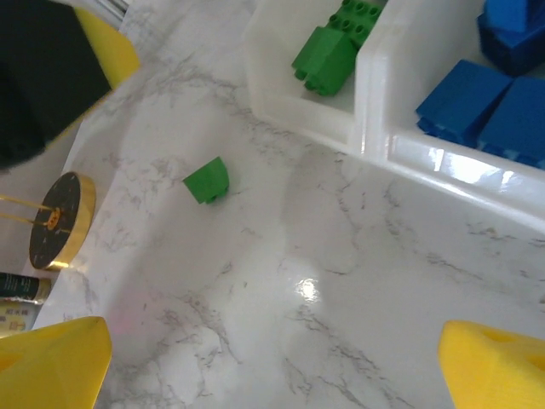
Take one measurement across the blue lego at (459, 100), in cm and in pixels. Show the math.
Real size ≈ 3.4 cm
Opposite edges: (436, 87), (489, 117)
Size in the image = √((489 − 436)² + (117 − 87)²) = 61 px
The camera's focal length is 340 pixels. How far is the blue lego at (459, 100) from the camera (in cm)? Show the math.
Distance from the camera = focal length × real size ÷ size in the image = 340 × 3.4 ÷ 61 = 19.0 cm
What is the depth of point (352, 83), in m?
0.275
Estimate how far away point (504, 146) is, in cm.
16.6
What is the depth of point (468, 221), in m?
0.197
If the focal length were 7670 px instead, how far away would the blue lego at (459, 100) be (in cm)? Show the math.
Distance from the camera = focal length × real size ÷ size in the image = 7670 × 3.4 ÷ 61 = 427.5 cm
